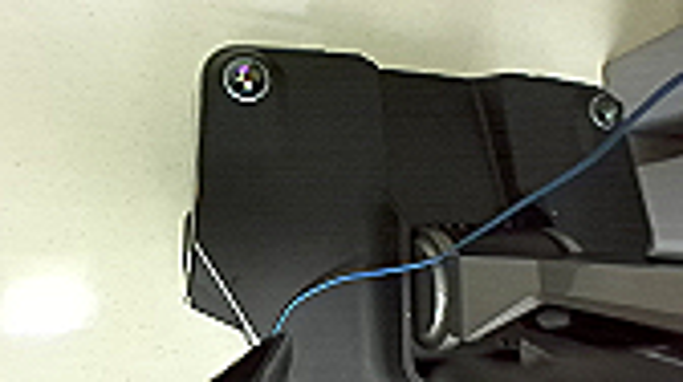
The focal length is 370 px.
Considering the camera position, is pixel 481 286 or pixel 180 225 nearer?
pixel 481 286

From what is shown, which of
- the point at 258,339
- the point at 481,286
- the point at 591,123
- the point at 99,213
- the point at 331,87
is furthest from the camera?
the point at 99,213

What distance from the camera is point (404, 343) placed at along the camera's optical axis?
373mm

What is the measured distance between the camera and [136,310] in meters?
0.636

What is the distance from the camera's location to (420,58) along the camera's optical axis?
84.4 cm

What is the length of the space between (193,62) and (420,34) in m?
0.503

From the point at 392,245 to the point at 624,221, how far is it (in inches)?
14.96

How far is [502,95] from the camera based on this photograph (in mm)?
536

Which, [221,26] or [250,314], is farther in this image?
[221,26]

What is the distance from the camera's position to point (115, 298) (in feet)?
2.075

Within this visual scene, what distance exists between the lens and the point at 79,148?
0.651m

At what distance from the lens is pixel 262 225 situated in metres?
0.408

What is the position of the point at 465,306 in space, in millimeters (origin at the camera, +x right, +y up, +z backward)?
(109, -102, -325)

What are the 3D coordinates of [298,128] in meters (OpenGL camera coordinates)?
(-0.051, 0.076, -0.444)

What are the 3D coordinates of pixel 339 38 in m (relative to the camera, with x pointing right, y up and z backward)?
(-0.004, 0.330, -0.797)

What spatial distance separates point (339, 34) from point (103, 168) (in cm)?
53.4

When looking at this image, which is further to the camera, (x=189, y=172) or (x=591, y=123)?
(x=189, y=172)

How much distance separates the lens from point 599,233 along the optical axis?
523 millimetres

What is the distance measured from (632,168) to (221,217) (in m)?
0.604

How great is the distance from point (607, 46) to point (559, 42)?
159mm

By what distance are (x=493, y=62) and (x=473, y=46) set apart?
6.5cm

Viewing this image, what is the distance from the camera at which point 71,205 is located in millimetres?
637

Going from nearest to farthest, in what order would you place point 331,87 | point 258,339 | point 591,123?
point 258,339 → point 331,87 → point 591,123
